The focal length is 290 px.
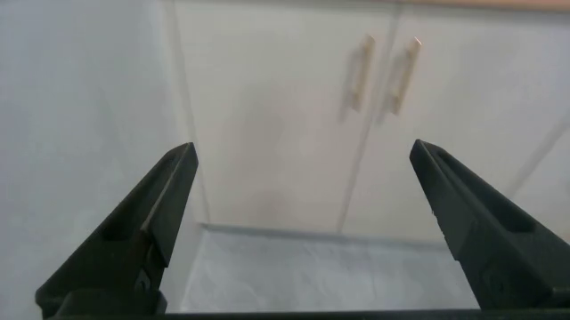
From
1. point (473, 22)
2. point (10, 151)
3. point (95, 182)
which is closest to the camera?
point (10, 151)

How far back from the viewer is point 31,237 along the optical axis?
315 millimetres

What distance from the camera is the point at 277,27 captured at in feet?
1.681

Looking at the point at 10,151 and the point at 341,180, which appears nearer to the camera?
the point at 10,151

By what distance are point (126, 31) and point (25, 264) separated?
342mm

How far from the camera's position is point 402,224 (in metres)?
0.848

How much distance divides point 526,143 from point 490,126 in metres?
0.113

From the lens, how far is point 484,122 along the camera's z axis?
0.619 m

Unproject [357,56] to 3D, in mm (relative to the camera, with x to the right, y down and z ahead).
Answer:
(141, -200, 539)

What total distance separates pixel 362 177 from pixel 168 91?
499 millimetres

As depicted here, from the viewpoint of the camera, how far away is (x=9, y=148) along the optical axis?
280 millimetres

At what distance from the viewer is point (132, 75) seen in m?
0.468

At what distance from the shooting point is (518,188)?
2.412ft

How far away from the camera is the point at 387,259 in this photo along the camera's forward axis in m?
0.946

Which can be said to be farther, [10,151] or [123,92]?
[123,92]

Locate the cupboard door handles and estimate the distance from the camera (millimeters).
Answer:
[408,75], 543 millimeters

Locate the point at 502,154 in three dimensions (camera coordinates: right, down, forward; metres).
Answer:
(0.523, -0.020, 0.671)

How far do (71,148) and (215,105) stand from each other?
12.21 inches
